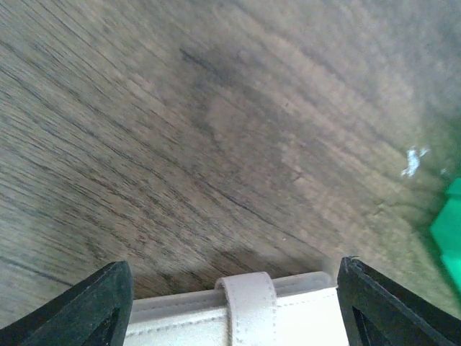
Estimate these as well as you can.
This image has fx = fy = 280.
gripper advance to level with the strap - 1.1 centimetres
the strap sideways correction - right 0.6 centimetres
